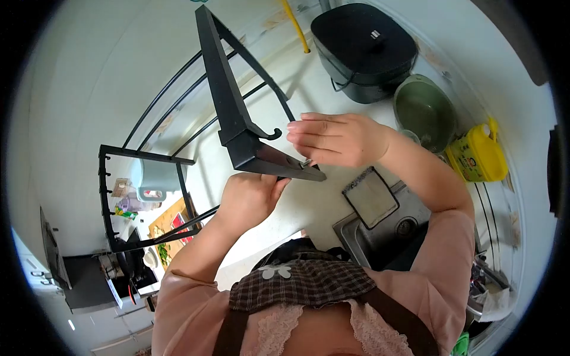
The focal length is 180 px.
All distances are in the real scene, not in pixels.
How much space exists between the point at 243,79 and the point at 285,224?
0.56 metres

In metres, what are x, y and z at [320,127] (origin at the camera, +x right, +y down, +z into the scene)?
(0.045, -0.055, 0.218)

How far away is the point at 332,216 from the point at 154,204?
33.81 inches

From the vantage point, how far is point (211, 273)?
0.938ft

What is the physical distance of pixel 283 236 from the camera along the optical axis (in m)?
0.58

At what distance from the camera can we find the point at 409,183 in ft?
0.78

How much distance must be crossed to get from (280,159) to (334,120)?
0.09 m

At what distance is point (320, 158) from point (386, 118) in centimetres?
38.9

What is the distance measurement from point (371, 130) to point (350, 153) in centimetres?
4.4

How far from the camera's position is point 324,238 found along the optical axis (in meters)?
0.53

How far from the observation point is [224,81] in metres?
0.14

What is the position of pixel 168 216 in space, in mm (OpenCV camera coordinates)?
(-585, 228, 769)

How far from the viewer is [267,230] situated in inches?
23.38

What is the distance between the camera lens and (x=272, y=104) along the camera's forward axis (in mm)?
685

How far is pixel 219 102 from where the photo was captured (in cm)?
14.4

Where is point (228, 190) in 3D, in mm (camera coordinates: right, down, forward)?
(-88, 30, 274)

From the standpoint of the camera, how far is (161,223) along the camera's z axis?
2.583ft
